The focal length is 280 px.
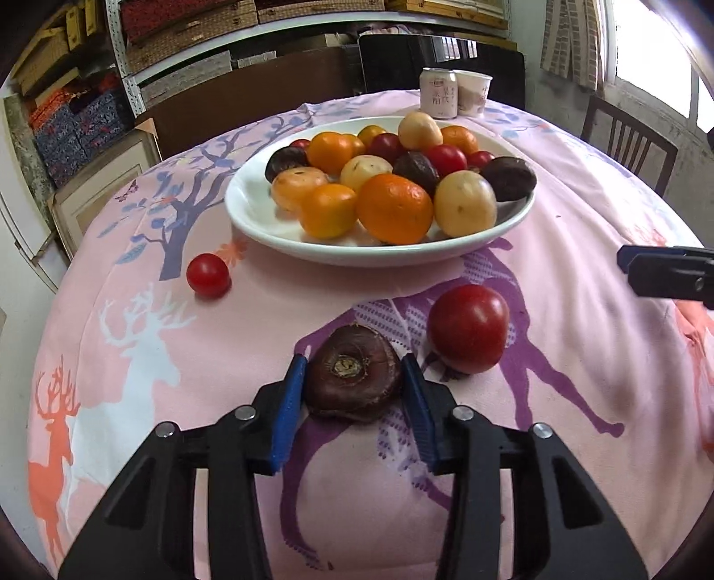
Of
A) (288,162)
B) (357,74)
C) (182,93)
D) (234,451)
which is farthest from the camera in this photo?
(357,74)

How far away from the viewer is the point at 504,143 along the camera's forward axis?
0.297 meters

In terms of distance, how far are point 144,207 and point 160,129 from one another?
2.673 ft

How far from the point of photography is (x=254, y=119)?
87.5cm

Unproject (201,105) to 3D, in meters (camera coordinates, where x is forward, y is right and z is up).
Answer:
(0.752, -0.587, 0.726)

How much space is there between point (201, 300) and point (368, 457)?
145 millimetres

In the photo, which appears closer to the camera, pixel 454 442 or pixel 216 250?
pixel 454 442

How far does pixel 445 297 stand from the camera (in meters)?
0.116

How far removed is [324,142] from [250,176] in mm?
80

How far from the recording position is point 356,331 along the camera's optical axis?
12.3cm

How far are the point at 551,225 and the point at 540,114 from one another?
1.576 meters

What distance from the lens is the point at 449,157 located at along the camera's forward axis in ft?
0.545

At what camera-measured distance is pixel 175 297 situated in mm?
174

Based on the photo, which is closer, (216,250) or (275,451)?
(275,451)

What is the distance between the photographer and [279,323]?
15.2cm

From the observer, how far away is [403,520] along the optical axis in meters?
0.083

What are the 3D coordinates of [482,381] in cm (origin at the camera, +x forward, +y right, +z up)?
(11.9, 6.3, -4.3)

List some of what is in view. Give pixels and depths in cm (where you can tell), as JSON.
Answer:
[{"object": "white plate", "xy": [250, 223]}, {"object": "dark fruit", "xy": [353, 379], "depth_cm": 10.8}]
